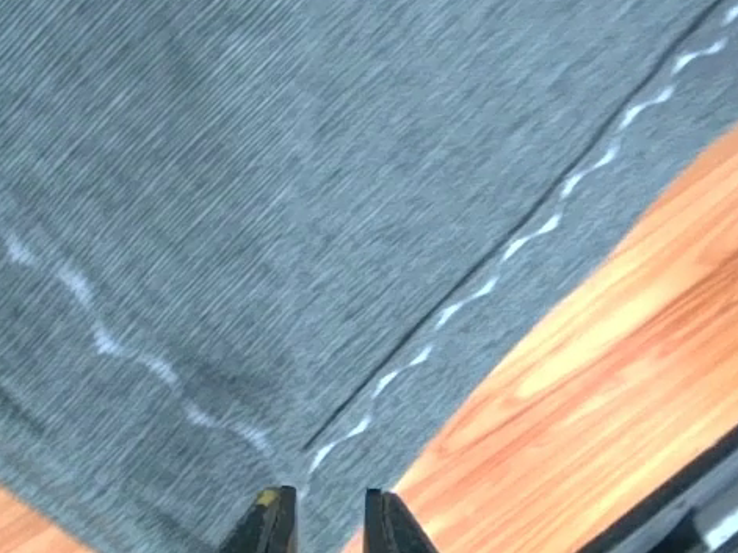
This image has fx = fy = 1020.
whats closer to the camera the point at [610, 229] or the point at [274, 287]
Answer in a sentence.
It looks like the point at [274, 287] is nearer.

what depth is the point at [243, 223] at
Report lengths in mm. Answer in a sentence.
I'd estimate 217 mm.

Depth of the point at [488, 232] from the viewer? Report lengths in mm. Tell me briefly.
Looks like 257 mm.

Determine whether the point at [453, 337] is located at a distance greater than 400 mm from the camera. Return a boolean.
False

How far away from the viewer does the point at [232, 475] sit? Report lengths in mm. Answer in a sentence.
I'd estimate 236 mm.

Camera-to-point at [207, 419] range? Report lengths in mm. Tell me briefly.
Estimated at 227 mm.

